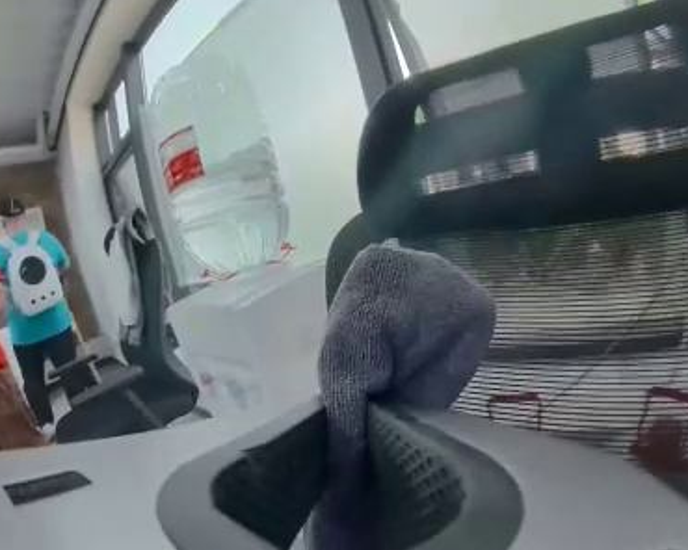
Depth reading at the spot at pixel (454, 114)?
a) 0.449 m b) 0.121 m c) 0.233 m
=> c)
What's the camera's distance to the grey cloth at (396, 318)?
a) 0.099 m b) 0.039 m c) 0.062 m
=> a)
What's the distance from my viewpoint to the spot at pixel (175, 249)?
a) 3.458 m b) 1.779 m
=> b)
